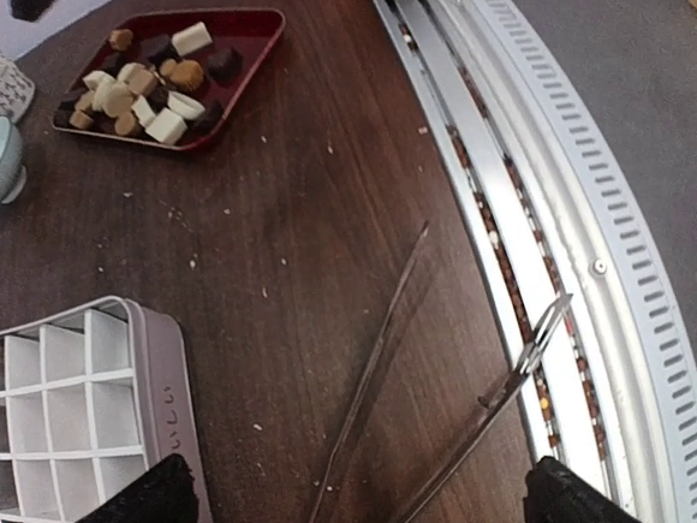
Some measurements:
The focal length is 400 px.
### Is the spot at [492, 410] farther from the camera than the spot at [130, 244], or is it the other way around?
The spot at [130, 244]

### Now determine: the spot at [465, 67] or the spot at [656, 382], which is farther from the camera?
The spot at [465, 67]

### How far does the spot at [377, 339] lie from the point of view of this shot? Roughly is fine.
0.24 metres

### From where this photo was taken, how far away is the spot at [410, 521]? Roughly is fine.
0.20 metres

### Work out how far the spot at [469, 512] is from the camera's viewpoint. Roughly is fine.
0.20 metres

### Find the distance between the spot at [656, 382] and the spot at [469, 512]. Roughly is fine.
0.14 metres

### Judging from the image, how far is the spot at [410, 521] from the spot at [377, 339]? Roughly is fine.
0.11 metres

